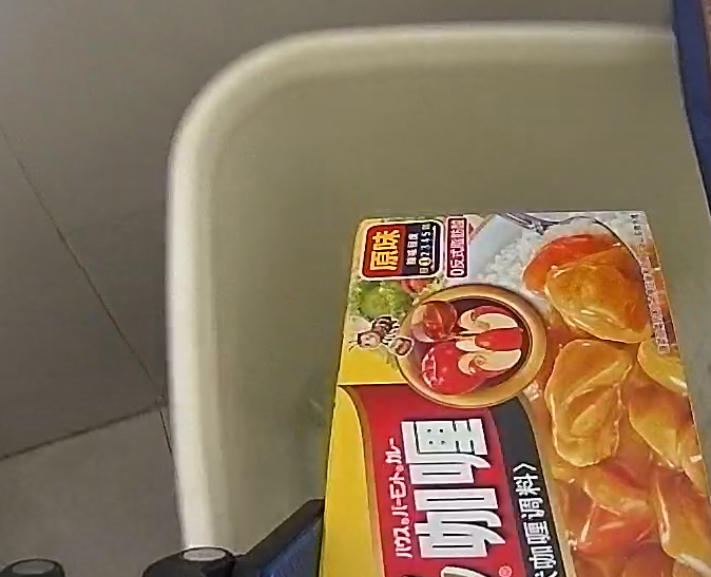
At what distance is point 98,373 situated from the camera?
19.16 inches

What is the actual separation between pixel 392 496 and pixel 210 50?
22.8 cm

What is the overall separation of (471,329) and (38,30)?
0.213m

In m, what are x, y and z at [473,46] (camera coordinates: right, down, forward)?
(0.027, -0.060, 0.181)

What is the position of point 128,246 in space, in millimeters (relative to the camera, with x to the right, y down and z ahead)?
(-123, -22, 393)

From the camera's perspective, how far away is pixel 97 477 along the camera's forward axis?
1.681 ft

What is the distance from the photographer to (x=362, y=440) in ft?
0.397

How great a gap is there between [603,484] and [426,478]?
27mm

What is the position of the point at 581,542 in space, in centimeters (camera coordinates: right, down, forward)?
(3.2, 3.8, 10.3)

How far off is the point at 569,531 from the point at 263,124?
0.388 feet

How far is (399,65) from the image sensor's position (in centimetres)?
18.2

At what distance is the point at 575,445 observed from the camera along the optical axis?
0.114 meters

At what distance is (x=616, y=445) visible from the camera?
0.113 m

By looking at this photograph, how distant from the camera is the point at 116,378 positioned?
49.6 cm

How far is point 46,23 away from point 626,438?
245 mm

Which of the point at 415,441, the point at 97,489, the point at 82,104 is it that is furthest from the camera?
the point at 97,489

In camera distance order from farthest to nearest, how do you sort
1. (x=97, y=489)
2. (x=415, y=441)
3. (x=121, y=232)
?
1. (x=97, y=489)
2. (x=121, y=232)
3. (x=415, y=441)

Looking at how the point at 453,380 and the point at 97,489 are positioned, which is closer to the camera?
the point at 453,380

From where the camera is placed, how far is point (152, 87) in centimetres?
30.2

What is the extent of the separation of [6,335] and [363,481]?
1.220ft

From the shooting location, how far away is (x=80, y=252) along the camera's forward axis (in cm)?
38.4

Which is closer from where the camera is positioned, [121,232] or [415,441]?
[415,441]
